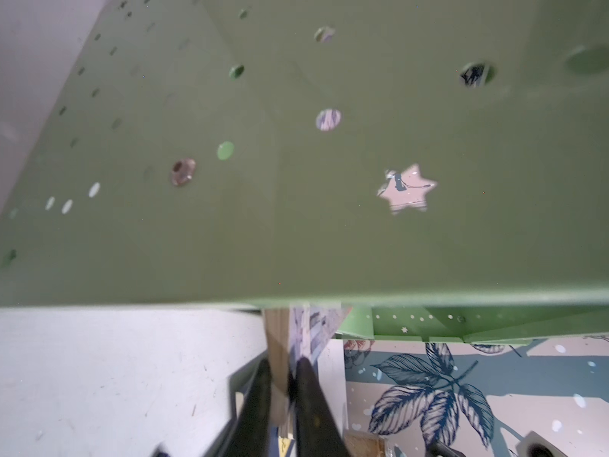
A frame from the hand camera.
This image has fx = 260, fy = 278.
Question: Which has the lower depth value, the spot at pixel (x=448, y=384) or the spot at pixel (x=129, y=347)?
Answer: The spot at pixel (x=129, y=347).

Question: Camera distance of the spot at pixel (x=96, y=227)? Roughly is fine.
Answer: 0.08m or so.

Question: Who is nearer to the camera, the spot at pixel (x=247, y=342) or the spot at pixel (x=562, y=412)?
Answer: The spot at pixel (x=247, y=342) is the nearer one.

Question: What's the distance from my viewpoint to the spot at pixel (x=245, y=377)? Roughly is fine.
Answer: Roughly 0.30m.

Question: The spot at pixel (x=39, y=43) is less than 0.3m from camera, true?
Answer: Yep

